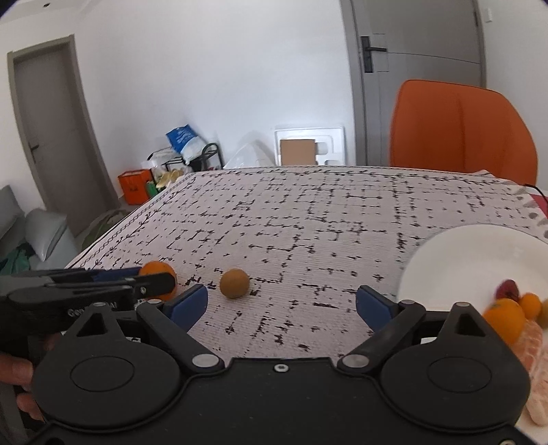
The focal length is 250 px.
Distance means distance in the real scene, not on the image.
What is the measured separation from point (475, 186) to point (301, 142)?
139.5cm

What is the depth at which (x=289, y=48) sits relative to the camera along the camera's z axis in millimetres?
1318

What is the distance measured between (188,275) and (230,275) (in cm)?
6.2

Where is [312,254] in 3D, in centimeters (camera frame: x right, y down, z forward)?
(3.0, 2.8, 25.0)

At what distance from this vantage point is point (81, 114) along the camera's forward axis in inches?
70.38

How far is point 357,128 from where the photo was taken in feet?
4.86

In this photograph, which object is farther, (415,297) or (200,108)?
(200,108)

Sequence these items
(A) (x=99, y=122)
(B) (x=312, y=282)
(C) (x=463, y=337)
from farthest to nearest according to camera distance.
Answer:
(A) (x=99, y=122), (B) (x=312, y=282), (C) (x=463, y=337)

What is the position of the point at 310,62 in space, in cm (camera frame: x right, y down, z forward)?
(17.5, -101.7, 134.3)

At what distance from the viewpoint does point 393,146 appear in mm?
530

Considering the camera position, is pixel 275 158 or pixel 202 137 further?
pixel 202 137

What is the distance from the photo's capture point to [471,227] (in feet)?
0.62

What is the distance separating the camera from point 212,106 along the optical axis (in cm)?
170.0

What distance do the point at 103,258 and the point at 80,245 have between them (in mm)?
2276

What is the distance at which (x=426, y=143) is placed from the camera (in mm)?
533

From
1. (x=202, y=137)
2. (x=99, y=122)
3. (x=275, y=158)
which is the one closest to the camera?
(x=275, y=158)

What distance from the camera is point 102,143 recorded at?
6.983 feet

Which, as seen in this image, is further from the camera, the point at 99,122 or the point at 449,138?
the point at 99,122

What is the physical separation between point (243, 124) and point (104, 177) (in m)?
1.66

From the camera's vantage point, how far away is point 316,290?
0.22 m

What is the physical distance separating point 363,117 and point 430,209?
4.456ft

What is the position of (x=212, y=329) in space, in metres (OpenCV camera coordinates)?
(-0.058, 0.086, 0.196)

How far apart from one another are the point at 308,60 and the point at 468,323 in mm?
1658
